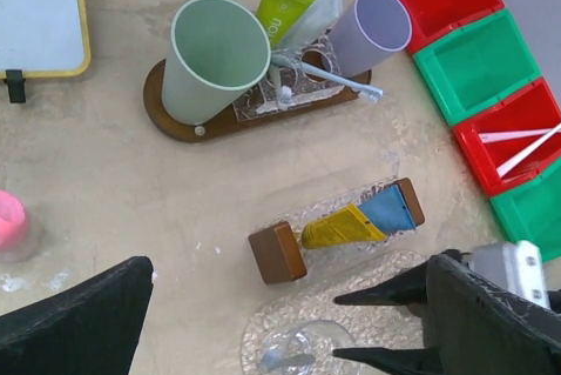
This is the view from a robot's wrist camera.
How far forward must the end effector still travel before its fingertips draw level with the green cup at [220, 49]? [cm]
Approx. 32.8cm.
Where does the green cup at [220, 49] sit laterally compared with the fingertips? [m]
Left: 0.083m.
